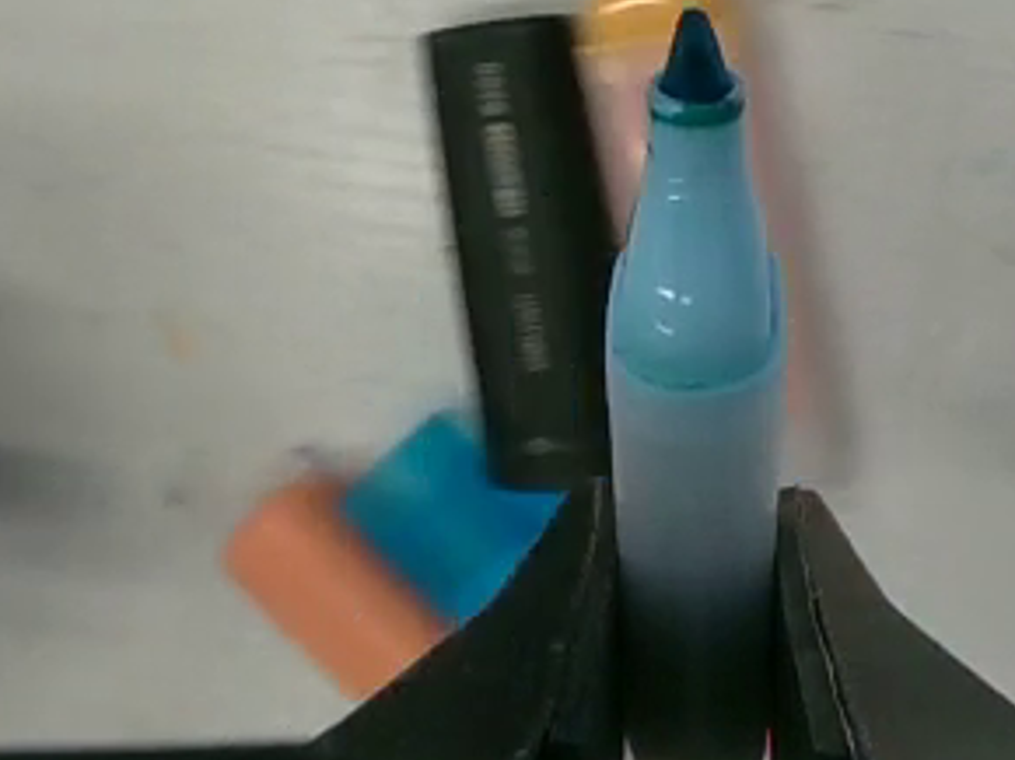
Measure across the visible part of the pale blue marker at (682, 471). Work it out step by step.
Actual span ~ 1.4 cm
Edge pixels: (614, 471), (775, 471)
Span in pixels = 775 - 614 = 161 px
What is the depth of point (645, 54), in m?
0.196
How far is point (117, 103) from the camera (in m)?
0.233
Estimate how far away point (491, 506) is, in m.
0.224
